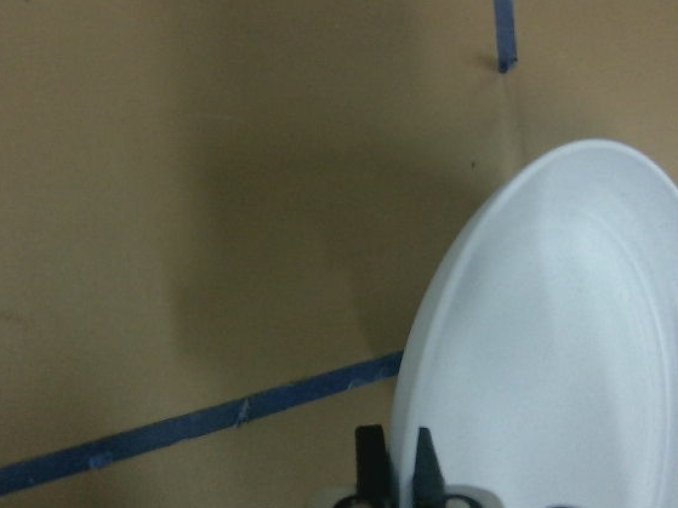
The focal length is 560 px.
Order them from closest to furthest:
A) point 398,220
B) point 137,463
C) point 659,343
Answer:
point 137,463, point 398,220, point 659,343

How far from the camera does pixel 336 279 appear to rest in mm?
228

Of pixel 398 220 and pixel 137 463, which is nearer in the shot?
pixel 137 463

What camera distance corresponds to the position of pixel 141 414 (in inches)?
8.15

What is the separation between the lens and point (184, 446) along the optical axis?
214 mm

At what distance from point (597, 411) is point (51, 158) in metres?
0.23

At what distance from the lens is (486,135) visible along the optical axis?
0.25 metres

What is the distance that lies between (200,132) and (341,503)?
141 mm

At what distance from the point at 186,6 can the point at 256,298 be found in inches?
4.25

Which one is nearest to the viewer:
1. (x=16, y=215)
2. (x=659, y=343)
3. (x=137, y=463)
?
(x=16, y=215)

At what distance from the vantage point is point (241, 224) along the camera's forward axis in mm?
213

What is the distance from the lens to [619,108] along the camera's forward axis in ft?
0.89

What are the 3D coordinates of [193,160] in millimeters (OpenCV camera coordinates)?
(-53, -34, 205)

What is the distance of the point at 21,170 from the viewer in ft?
0.61

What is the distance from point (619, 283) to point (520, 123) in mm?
87

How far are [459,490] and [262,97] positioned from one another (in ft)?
0.50

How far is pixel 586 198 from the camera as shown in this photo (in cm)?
27.4

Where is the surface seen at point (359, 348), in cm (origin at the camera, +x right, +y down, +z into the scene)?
(0.9, 4.0, 23.4)

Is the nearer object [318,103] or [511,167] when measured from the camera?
[318,103]

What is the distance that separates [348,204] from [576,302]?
10.8cm

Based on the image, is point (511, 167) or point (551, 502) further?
point (511, 167)

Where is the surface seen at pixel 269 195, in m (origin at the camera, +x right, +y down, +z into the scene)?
(-0.026, -0.022, 0.216)

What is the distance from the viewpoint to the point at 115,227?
0.20 metres
